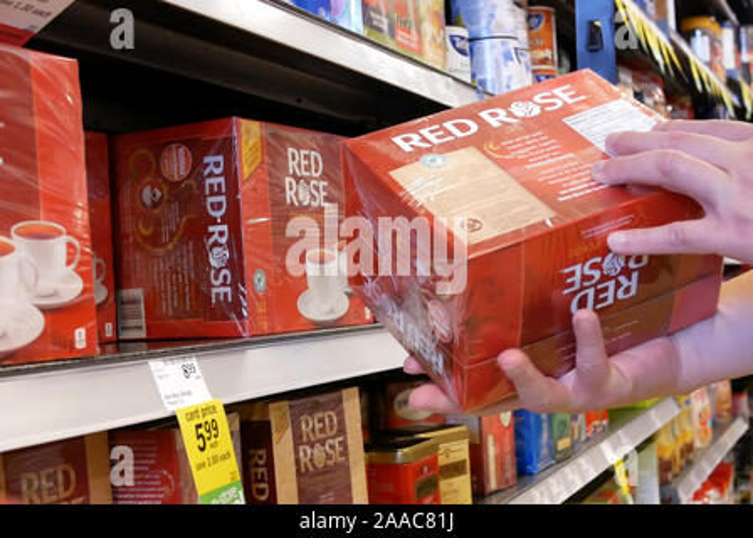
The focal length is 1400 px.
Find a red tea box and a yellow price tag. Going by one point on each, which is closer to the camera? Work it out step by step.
Red tea box: at (515, 236), depth ≈ 83.4 cm
Yellow price tag: at (210, 453), depth ≈ 97.8 cm
Comparison: 83.4 < 97.8
Answer: red tea box
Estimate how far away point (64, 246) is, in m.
0.919
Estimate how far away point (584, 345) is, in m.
0.894
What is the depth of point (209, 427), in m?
0.981
